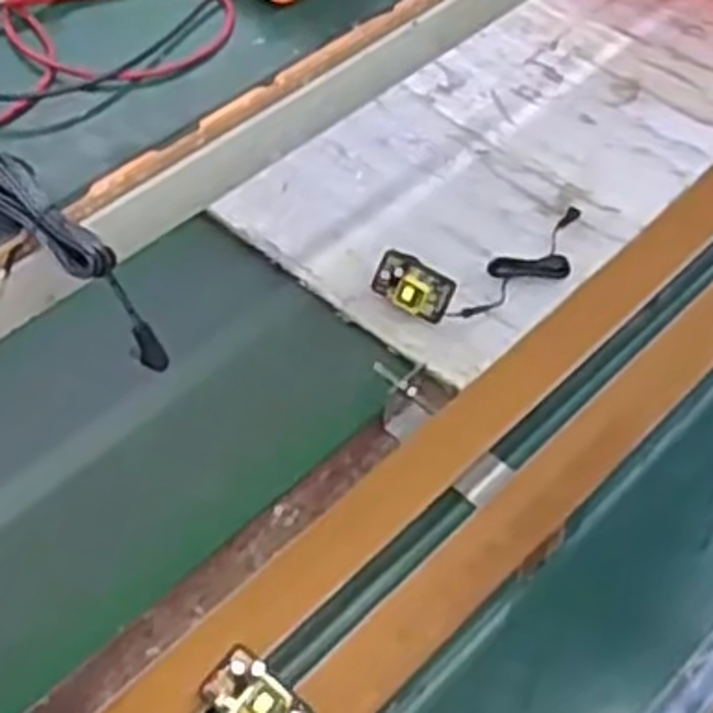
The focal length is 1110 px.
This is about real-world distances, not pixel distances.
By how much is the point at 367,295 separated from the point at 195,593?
1.094 feet

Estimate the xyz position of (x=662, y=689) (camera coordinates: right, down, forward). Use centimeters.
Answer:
(22.1, 24.2, 84.6)

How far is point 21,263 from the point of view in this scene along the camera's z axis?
49.3 cm

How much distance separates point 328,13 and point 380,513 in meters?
0.418

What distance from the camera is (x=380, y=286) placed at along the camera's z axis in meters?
1.036

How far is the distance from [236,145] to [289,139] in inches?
1.89

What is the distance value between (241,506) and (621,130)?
62.5 cm

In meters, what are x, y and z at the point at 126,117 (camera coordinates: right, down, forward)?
(-0.111, -0.116, 0.528)

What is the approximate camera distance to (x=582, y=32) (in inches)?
52.72

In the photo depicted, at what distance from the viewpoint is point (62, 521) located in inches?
35.97

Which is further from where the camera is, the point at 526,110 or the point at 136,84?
the point at 526,110

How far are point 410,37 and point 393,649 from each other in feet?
1.410

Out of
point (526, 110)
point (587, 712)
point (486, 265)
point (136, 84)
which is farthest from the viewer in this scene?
point (526, 110)

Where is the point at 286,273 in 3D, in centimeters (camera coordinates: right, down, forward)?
(-6.9, -8.2, 108.4)

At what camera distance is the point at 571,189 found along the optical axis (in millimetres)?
1163

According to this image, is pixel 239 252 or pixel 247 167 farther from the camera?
pixel 239 252

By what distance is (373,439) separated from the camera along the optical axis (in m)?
0.970

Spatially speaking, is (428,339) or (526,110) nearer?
(428,339)

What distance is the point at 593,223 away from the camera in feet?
3.687

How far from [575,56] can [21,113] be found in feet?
3.057

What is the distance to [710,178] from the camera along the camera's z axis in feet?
3.855

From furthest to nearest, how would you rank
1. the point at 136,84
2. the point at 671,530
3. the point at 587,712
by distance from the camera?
the point at 671,530 > the point at 587,712 > the point at 136,84

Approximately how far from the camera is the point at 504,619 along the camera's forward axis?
0.890 metres
